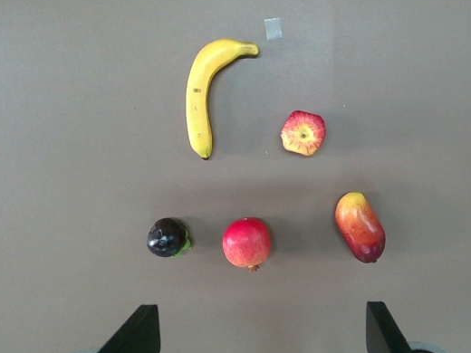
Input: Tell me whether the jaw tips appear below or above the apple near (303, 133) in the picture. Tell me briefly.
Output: The jaw tips appear below the apple near (303, 133) in the picture.
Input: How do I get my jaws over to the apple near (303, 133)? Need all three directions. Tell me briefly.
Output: 3.4cm right, 9.7cm up and 35.1cm forward, relative to the hand.
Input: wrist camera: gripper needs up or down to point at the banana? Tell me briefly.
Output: Up, in its own frame.
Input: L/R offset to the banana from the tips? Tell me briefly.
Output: About 8.6cm left.
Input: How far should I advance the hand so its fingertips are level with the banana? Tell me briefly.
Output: About 36.8cm.
